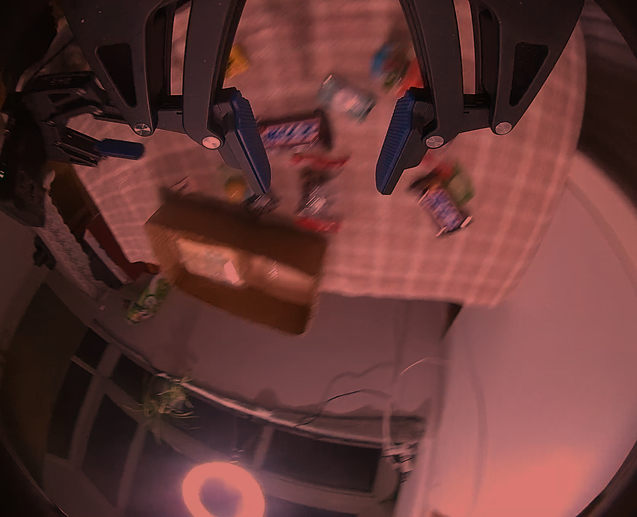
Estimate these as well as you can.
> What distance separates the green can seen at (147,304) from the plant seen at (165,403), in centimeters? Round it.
Close to 44 cm.
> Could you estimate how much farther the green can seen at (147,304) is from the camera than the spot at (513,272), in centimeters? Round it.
Roughly 56 cm.
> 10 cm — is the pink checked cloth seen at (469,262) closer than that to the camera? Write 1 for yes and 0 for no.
0
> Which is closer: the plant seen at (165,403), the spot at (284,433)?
The plant seen at (165,403) is the nearer one.
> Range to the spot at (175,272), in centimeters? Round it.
Close to 39 cm.
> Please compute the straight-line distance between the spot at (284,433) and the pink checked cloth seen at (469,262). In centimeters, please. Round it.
Approximately 137 cm.
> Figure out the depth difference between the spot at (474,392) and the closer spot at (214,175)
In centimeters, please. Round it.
9 cm behind.
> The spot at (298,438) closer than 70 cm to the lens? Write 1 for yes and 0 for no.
0
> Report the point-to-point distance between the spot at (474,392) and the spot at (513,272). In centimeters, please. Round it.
Around 27 cm, point to point.
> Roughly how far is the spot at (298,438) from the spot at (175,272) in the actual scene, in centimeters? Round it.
My estimate is 122 cm.
